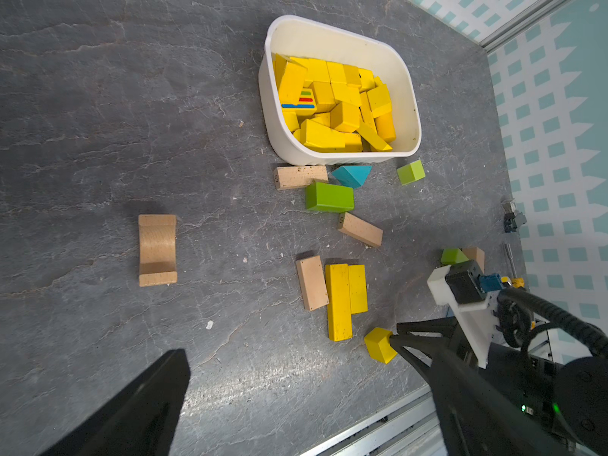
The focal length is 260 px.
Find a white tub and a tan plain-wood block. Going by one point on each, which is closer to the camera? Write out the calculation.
White tub: at (300, 37), depth ≈ 32.2 cm
Tan plain-wood block: at (353, 225), depth ≈ 36.0 cm
Comparison: 32.2 < 36.0
Closer to the camera: white tub
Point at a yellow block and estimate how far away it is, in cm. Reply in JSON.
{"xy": [335, 271], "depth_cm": 33.4}
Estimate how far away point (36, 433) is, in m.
0.194
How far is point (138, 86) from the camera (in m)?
0.265
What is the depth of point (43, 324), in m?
0.204
